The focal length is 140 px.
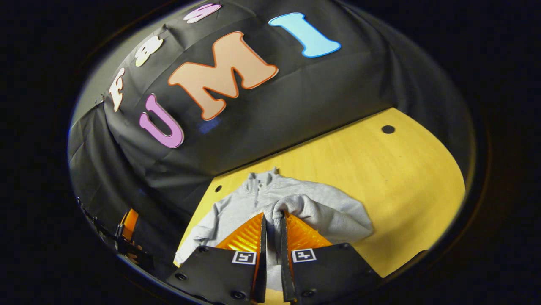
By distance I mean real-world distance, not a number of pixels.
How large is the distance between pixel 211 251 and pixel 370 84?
668 mm

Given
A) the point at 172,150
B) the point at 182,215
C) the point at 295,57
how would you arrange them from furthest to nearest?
1. the point at 182,215
2. the point at 172,150
3. the point at 295,57

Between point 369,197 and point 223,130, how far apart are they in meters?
0.613

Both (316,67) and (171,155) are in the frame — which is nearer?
(316,67)

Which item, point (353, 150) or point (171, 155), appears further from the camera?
point (171, 155)

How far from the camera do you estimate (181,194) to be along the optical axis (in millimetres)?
777

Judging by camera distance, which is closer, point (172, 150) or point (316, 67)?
point (316, 67)

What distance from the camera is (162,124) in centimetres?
50.1

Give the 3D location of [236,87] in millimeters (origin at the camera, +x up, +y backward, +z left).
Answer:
(304, -458, 137)

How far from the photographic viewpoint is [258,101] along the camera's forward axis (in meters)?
0.492

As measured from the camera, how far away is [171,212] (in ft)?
2.514

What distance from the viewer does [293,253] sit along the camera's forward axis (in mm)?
62

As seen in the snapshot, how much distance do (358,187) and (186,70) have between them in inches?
30.90

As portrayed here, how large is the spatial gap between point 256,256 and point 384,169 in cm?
38.6

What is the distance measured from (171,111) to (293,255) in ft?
2.375

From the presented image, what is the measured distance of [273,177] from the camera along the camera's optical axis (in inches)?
20.26

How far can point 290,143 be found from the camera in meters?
0.617

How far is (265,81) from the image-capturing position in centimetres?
43.9

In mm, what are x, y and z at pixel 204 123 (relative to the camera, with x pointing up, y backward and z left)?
(168, -555, 305)

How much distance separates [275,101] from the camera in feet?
1.598

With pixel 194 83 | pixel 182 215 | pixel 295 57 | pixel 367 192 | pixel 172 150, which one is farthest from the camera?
pixel 182 215

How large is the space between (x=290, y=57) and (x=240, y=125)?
1.261ft

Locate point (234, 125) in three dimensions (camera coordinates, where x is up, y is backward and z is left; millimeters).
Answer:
(152, -565, 160)
